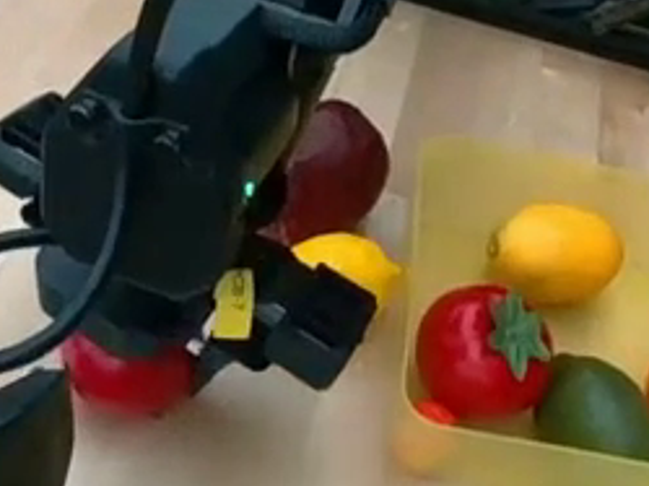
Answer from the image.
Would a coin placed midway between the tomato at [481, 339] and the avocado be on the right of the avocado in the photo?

No.

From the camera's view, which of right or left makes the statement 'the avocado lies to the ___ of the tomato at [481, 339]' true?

Right.

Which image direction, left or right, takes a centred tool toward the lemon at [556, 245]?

Right.

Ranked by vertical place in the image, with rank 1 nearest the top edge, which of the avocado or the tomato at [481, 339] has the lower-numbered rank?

The tomato.

